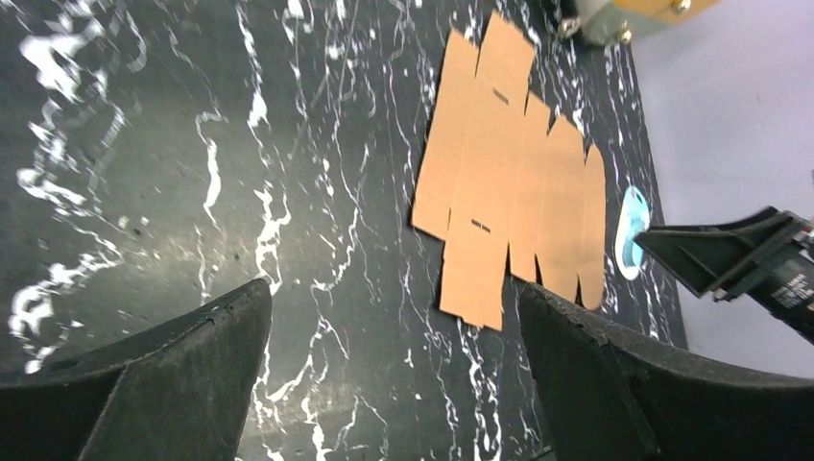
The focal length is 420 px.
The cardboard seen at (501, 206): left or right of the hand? right
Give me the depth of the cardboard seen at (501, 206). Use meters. about 0.479 m
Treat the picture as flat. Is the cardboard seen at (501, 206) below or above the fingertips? above
